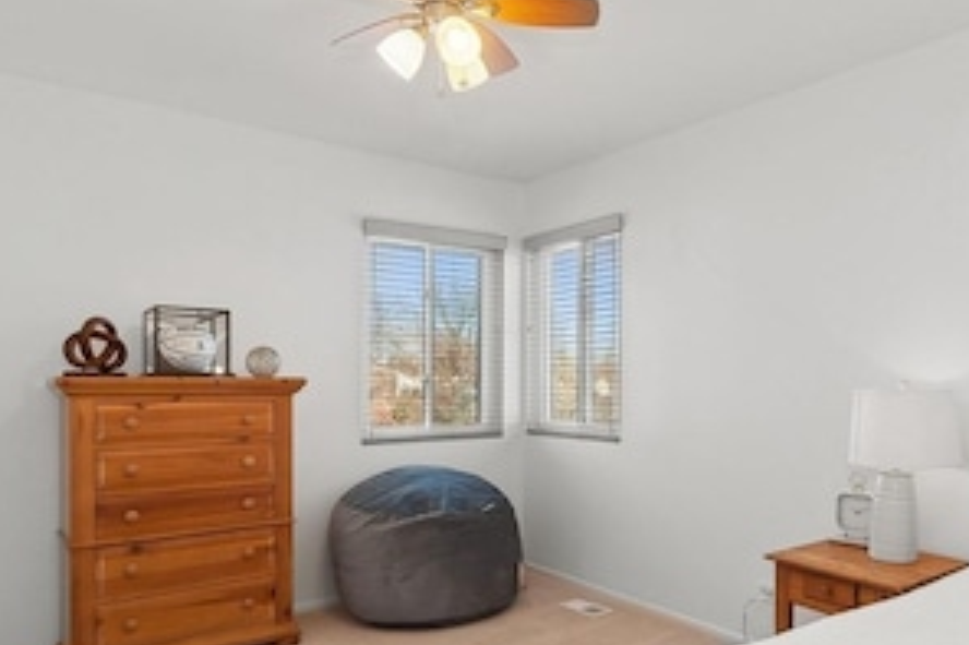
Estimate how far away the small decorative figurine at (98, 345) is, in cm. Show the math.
Endpoints: (61, 350), (128, 350)
Actual span ≈ 28.0 cm
Apparent span = 128 − 61 = 67 px
Focal length ≈ 790 px
Depth = focal length × actual span ÷ apparent span = 790 × 28.0 ÷ 67 = 330.1 cm
